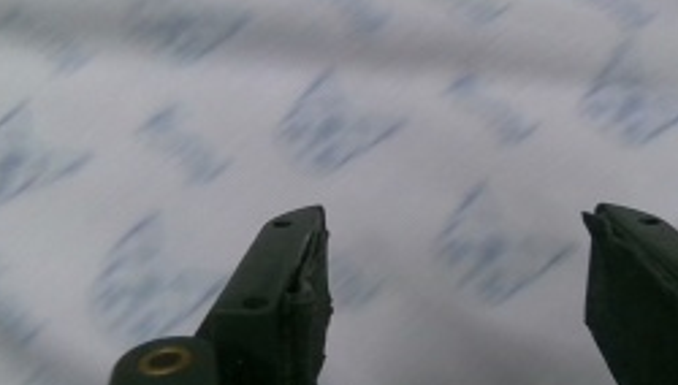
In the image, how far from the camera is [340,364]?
15.3cm

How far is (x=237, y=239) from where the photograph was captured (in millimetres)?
169

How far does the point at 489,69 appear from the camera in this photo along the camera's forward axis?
7.17 inches

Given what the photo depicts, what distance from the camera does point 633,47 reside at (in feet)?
0.594

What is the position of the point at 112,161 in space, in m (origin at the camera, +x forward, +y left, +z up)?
(0.182, 0.066, 0.009)

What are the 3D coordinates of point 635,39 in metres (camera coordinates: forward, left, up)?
(0.182, -0.096, 0.050)

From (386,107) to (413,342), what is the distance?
7.2cm

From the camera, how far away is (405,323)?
0.498 ft

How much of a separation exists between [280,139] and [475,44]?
0.069 meters

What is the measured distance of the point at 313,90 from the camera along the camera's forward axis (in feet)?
0.610

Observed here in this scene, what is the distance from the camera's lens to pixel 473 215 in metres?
0.161

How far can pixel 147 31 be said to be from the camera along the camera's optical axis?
0.199m

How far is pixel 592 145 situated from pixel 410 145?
5.4 cm

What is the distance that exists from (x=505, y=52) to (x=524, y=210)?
0.179 feet

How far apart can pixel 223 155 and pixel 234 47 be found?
0.038 meters

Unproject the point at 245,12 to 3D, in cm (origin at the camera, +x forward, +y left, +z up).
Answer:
(19.8, 3.0, 5.9)

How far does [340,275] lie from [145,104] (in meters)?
0.082

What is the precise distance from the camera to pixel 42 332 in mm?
162
